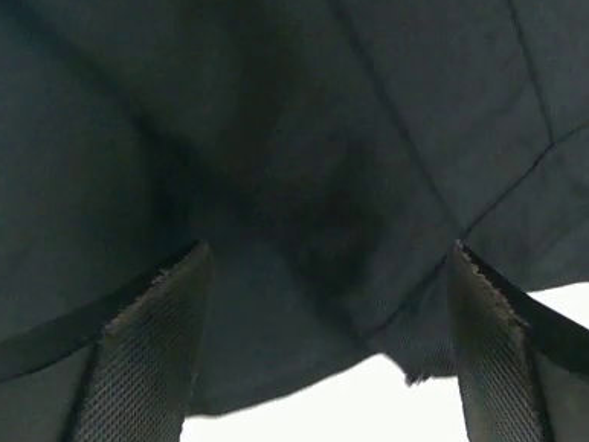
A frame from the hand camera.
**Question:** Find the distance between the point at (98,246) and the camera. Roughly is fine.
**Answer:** 15 cm

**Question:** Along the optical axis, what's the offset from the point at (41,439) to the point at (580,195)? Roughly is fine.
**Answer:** 12 cm

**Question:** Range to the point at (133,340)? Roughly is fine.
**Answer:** 10 cm

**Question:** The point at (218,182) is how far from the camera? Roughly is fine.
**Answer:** 16 cm

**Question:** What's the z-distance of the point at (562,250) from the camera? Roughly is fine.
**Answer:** 20 cm

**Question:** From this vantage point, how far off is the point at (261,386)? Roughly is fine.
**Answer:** 19 cm

